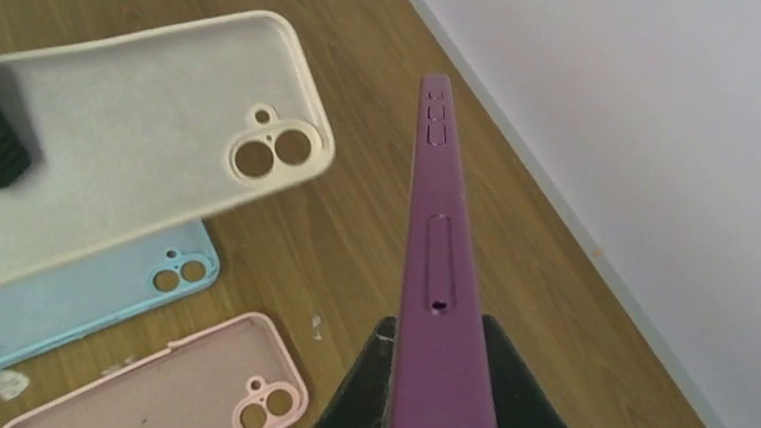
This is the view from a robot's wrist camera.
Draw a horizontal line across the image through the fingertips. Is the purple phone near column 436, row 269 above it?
Yes.
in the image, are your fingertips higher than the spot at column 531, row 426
Yes.
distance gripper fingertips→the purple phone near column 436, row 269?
0.021m.
